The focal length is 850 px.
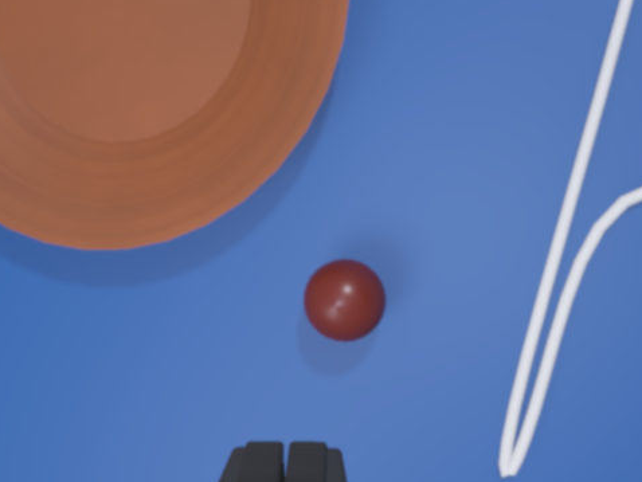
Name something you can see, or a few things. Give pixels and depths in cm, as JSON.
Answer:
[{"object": "ball", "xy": [344, 300], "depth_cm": 27.3}, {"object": "plate", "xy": [114, 63], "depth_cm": 31.3}]

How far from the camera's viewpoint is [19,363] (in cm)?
33.4

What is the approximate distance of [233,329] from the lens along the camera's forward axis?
0.312 metres

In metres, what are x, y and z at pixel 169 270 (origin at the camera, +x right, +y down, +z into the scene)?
(-0.056, 0.011, 0.317)

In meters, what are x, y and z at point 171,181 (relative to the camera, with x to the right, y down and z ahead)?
(-0.053, -0.021, 0.301)

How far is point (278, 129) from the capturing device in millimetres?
286

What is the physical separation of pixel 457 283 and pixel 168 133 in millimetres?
117

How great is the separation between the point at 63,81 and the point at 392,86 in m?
0.124

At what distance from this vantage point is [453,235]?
0.958 ft

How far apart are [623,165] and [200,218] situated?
14.3 centimetres

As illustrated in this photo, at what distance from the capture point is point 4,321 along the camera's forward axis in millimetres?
334

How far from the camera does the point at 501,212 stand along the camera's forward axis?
0.288 meters

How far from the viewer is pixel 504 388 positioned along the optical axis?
291 mm

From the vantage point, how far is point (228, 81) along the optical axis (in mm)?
302
